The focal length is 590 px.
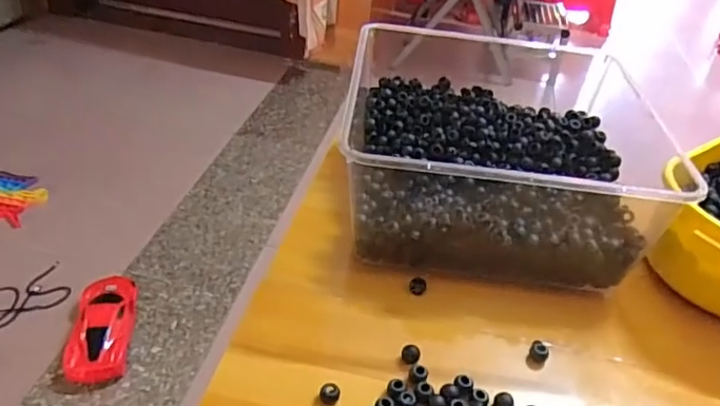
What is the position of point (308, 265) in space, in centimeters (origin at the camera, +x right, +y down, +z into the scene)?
(-5.0, 6.1, 57.1)

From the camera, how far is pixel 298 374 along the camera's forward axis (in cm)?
46.2

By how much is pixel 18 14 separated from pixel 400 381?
7.809 ft

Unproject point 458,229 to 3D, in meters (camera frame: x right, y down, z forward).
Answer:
(0.086, 0.023, 0.514)

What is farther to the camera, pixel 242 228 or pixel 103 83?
pixel 103 83

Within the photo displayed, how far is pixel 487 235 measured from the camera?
519 millimetres

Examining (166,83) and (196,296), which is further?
(166,83)

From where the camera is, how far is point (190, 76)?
6.393 ft

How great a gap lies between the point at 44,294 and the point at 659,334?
1.108 m

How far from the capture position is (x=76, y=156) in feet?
5.184

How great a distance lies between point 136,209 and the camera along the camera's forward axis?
148.9 cm

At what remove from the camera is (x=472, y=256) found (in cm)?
52.8

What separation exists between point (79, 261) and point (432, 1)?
71.83 inches

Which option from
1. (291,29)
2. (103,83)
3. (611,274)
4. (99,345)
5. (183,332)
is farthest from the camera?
(291,29)

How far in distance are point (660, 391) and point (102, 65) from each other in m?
1.953

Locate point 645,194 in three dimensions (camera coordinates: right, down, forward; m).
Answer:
(0.227, -0.007, 0.467)

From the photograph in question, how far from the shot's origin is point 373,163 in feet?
1.535

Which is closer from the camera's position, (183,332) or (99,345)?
(99,345)

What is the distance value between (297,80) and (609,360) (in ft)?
5.606

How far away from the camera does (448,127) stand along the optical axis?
0.665 meters

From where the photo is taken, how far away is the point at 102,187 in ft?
4.944

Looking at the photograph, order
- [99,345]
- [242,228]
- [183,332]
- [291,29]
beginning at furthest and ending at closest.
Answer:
1. [291,29]
2. [242,228]
3. [183,332]
4. [99,345]

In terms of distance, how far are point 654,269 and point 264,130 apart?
134.8cm
